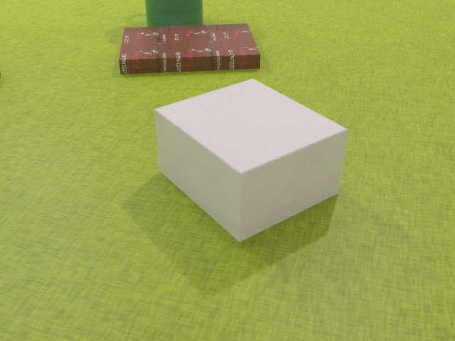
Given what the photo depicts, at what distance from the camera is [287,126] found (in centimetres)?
44.2

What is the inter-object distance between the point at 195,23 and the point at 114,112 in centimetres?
29.2

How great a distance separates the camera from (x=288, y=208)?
0.44 metres

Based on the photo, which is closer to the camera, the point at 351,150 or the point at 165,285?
the point at 165,285

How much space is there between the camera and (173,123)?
44.7 cm

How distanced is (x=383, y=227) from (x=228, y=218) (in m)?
0.13

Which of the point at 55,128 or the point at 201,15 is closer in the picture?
the point at 55,128

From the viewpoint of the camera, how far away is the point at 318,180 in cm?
44.7

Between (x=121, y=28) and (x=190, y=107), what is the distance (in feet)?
1.42

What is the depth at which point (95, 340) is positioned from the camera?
0.34 meters

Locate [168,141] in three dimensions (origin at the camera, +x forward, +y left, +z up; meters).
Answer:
(0.465, 0.052, 0.026)

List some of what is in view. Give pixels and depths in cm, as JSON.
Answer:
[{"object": "box", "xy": [249, 155], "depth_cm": 40.4}]

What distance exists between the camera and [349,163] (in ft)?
1.70

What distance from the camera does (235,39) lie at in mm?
748

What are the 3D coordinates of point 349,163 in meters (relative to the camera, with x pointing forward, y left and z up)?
(0.518, -0.119, 0.007)

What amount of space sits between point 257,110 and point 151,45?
318 millimetres

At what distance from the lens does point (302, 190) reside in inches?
17.32

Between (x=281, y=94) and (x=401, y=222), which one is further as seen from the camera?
(x=281, y=94)
